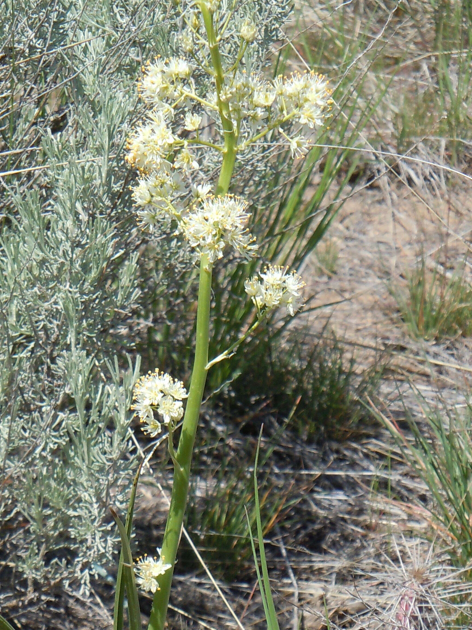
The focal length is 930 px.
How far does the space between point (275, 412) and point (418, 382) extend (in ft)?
1.94

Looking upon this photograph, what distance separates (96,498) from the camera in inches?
81.9

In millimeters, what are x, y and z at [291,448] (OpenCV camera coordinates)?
(188, 452, 3137)

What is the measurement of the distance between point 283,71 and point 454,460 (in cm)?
179

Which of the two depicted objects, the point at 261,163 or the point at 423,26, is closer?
the point at 261,163

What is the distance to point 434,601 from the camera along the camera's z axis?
2.25 m

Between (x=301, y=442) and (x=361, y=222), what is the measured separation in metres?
1.43

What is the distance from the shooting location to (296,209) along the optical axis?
3381mm

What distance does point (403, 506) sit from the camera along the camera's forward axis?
2.74 metres

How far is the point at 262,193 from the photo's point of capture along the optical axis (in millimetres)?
2824

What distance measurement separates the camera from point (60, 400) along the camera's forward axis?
2.18m

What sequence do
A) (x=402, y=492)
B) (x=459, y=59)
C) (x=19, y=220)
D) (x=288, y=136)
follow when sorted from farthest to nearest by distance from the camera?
(x=459, y=59), (x=402, y=492), (x=19, y=220), (x=288, y=136)

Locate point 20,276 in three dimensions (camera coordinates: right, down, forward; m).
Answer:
(-0.50, -0.09, 2.15)

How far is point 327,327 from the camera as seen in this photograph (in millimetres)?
3584

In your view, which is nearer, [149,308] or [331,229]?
[149,308]

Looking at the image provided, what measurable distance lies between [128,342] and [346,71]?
1032 mm

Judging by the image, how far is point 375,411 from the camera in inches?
108

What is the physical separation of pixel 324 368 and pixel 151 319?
2.25ft

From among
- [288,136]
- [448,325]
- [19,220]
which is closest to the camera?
[288,136]

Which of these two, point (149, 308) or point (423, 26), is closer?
point (149, 308)

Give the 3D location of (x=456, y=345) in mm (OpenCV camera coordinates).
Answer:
(827, 120, 3582)

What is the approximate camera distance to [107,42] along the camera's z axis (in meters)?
2.48

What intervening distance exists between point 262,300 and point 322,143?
2.40m
